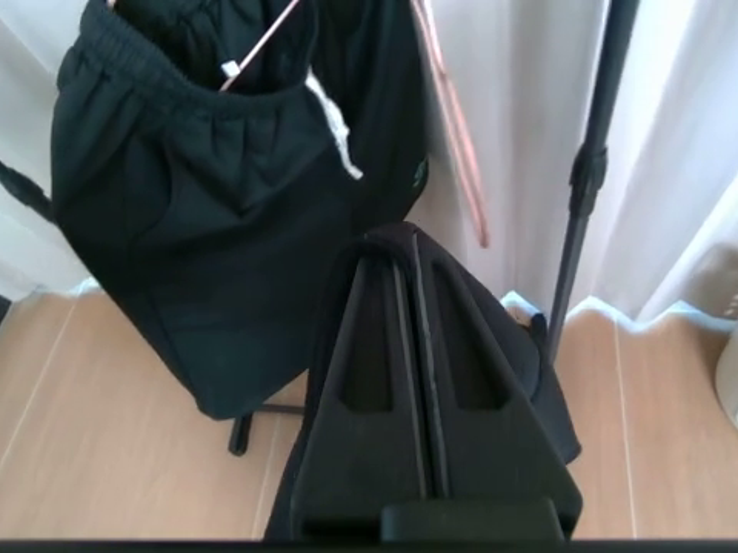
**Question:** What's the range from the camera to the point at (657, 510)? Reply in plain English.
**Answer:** The camera is 104 cm from the point at (657, 510).

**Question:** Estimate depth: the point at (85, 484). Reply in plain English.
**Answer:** Depth: 136 cm.

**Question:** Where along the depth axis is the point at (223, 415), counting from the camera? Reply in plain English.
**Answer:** The point at (223, 415) sits about 64 cm away.

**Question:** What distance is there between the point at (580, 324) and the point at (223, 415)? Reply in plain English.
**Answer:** About 97 cm.

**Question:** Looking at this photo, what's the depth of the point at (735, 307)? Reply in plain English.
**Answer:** Looks like 111 cm.

